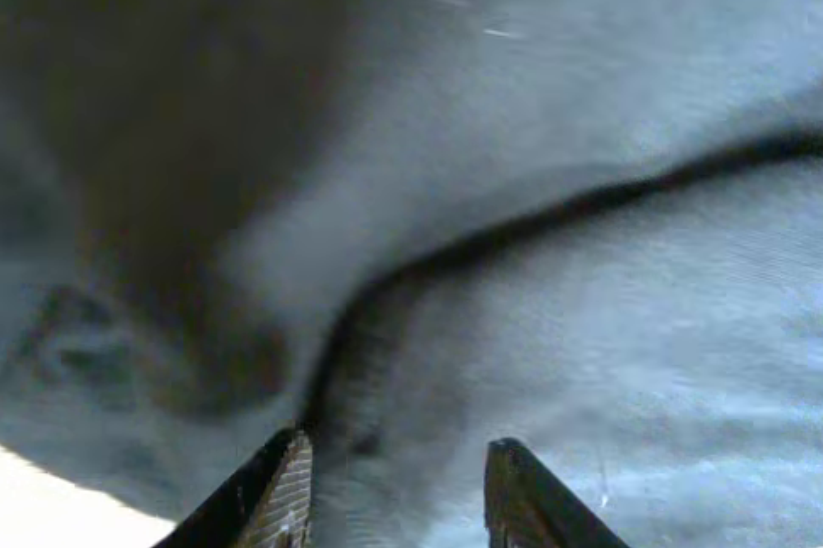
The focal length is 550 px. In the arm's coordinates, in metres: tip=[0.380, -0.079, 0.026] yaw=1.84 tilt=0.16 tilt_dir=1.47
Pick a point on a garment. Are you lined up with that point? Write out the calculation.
Garment: pixel (674, 324)
Where the gripper would land: (377, 352)
Error right in the image ~ 0.063 m
Error up in the image ~ 0.007 m
Image right, in the arm's axes = (cos(yaw), sin(yaw)) = (cos(1.84), sin(1.84)) = (-0.266, 0.964)
Image up, in the arm's axes = (-sin(yaw), cos(yaw)) = (-0.964, -0.266)
Move = error right * image right + error up * image up = 0.063 * (-0.266, 0.964) + 0.007 * (-0.964, -0.266) = (-0.024, 0.059) m
Target = tip + move = (0.380, -0.079) + (-0.024, 0.059) = (0.356, -0.020) m
Distance to move = sqrt((-0.024)**2 + 0.059**2) = 0.064 m
Lined up (within 0.02 m)? 0.064 >= 0.02, so no
